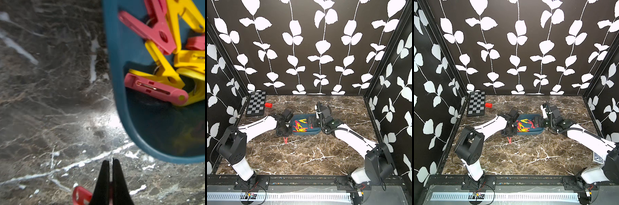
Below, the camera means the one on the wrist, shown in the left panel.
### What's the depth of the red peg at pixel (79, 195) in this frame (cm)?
7.6 centimetres.

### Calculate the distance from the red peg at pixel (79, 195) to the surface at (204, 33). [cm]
I get 16.5 centimetres.

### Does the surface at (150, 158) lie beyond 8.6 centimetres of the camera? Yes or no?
yes

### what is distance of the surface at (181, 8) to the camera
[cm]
The camera is 8.9 centimetres from the surface at (181, 8).

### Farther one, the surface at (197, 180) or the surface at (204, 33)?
The farther one is the surface at (197, 180).

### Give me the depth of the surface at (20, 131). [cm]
About 13.7 centimetres.

